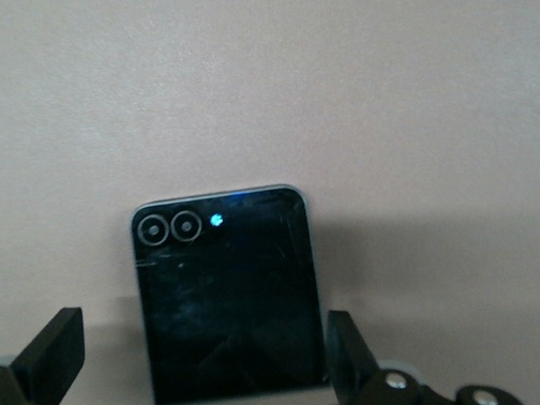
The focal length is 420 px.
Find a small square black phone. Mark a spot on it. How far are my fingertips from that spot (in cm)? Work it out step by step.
Where the fingertips would meet: pixel (209, 320), depth ≈ 16.4 cm
Small square black phone: pixel (225, 264), depth ≈ 17.1 cm
Ahead = object depth - fingertip depth = 17.1 - 16.4 = 0.7 cm
Right of the fingertips ≈ 0.6 cm
Down from the fingertips ≈ -2.1 cm
Distance = sqrt(ahead^2 + right^2 + down^2) = sqrt(0.7^2 + 0.6^2 + (-2.1)^2) = 2.3 cm
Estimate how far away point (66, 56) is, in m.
0.18
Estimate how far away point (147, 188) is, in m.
0.18
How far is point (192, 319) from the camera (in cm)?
17.1
